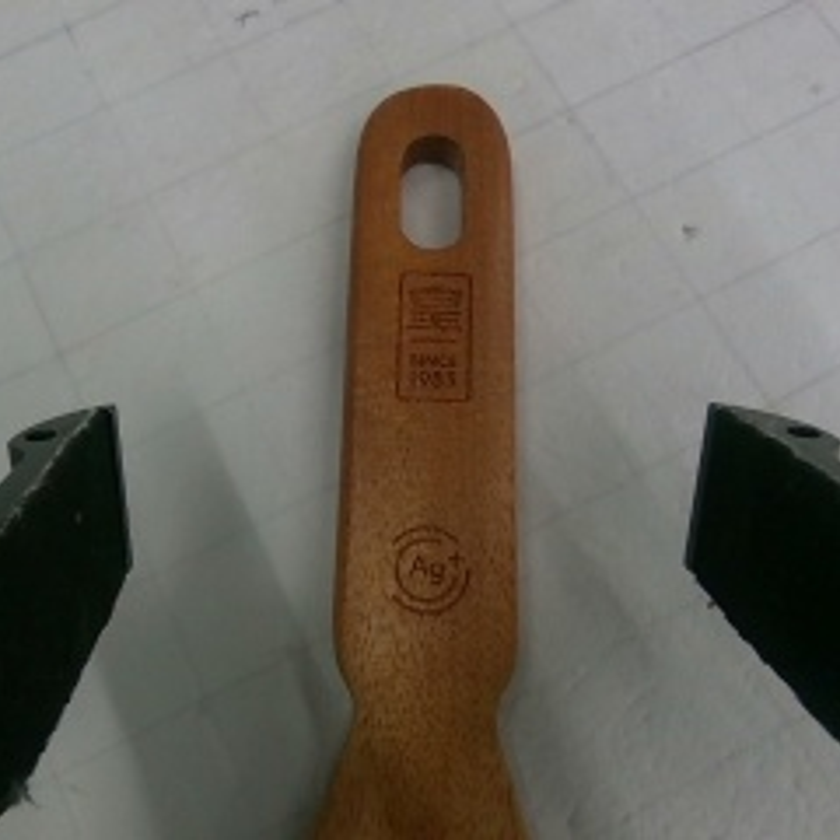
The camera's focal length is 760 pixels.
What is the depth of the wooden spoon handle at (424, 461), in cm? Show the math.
True span ≈ 2.4 cm
Endpoints: (341, 461), (516, 461)
Span in the image = 516 - 341 = 175 px
Distance = focal length × true span / span in the image = 760 × 2.4 / 175 = 10.4 cm
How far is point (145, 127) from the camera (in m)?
0.13
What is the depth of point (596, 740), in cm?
10.5
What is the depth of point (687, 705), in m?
0.11
